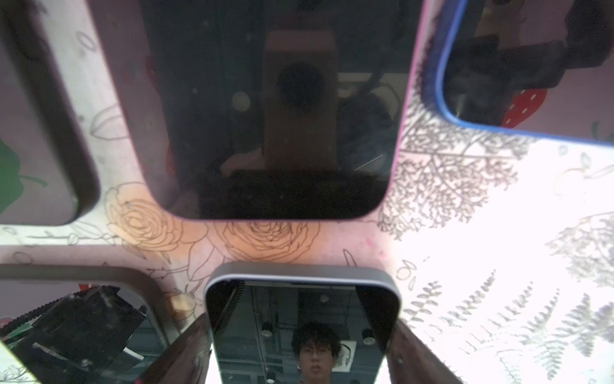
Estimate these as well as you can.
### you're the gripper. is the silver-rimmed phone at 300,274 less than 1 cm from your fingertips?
No.

